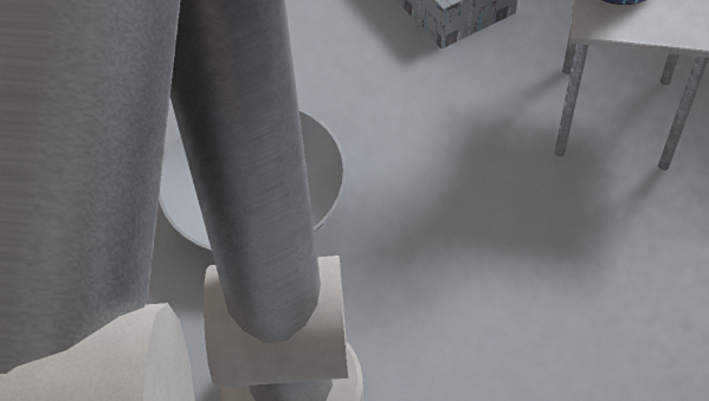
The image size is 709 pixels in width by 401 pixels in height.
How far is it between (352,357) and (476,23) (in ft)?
1.366

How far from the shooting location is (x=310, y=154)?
0.951m

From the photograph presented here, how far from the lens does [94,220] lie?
27.4cm

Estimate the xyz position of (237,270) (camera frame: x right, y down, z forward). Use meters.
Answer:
(-0.072, 0.043, 0.609)

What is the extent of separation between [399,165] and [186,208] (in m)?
0.210

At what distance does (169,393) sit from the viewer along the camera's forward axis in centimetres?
29.3

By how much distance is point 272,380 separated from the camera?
0.700 meters

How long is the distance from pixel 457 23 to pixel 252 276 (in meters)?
0.509

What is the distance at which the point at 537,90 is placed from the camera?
1.011m

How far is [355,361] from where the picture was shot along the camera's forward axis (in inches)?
31.94

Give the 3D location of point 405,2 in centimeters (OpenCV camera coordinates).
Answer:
(5.6, -21.6, 107.4)

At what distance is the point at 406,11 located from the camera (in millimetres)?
1082

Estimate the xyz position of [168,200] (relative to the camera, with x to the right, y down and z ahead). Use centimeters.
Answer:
(-17.1, 0.0, 90.4)

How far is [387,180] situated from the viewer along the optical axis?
955 millimetres

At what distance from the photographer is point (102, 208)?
0.906ft
